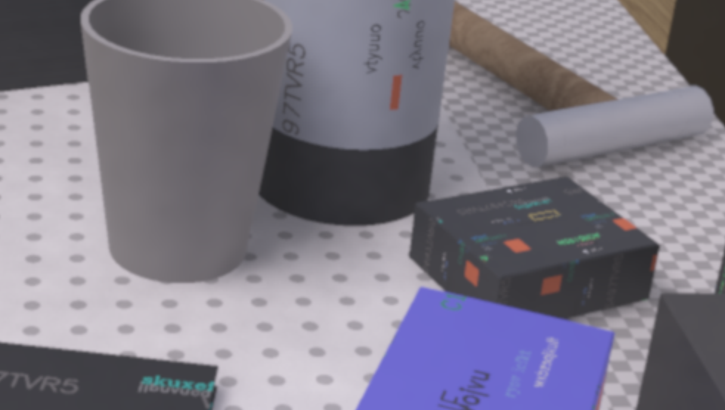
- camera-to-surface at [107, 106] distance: 59.6 cm
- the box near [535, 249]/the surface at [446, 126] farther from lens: the surface at [446, 126]
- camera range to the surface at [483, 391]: 44.6 cm
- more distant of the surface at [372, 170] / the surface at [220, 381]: the surface at [372, 170]
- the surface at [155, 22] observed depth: 64.6 cm
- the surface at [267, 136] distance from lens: 62.2 cm
